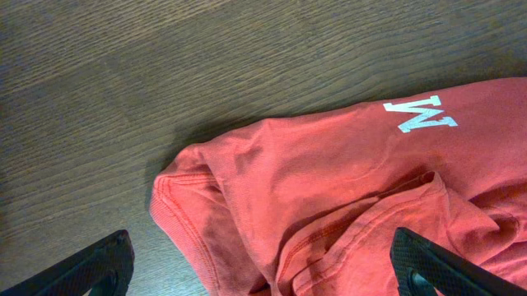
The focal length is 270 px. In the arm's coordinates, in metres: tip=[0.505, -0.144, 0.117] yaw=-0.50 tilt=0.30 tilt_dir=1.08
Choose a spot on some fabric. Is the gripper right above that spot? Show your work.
Fabric: at (284, 198)
Where the gripper would land: (262, 173)
Offset right in the picture ~ 0.016 m
Offset up in the picture ~ -0.021 m
Picture right, in the arm's axes = (cos(yaw), sin(yaw)) = (cos(-0.50), sin(-0.50)) = (0.878, -0.479)
Picture up, in the arm's axes = (-sin(yaw), cos(yaw)) = (0.479, 0.878)
Move = offset right * picture right + offset up * picture up = 0.016 * (0.878, -0.479) + (-0.021) * (0.479, 0.878) = (0.004, -0.026) m
New position = tip + move = (0.505, -0.144) + (0.004, -0.026) = (0.509, -0.170) m
Distance to move = sqrt(0.004**2 + (-0.026)**2) = 0.026 m
Lined up (within 0.02 m)? 0.026 >= 0.02, so no
